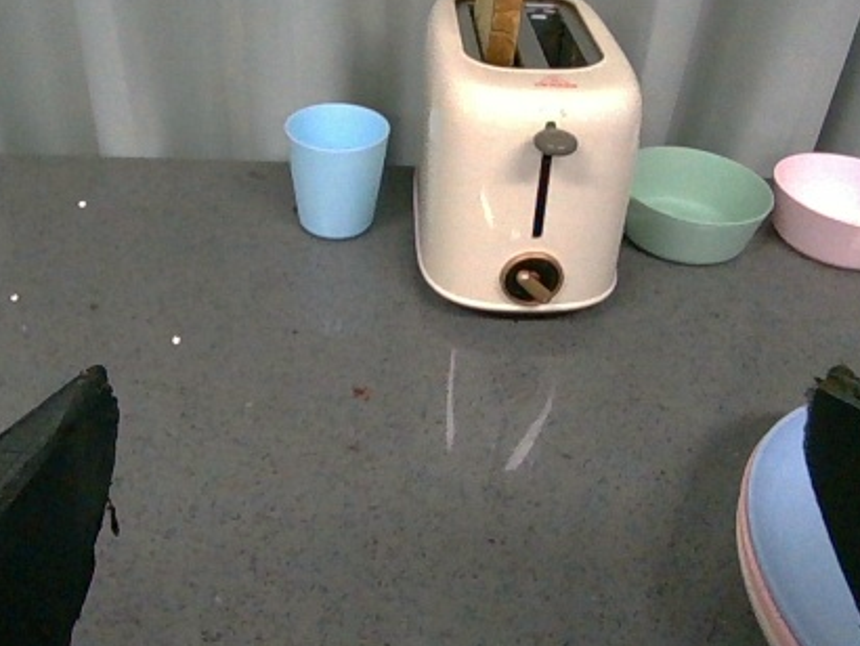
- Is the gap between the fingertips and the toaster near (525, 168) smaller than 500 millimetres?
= yes
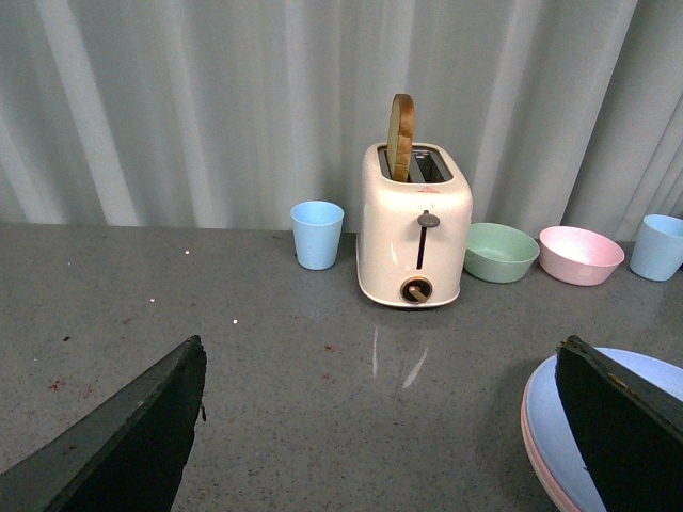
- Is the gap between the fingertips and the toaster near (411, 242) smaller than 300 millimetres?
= no
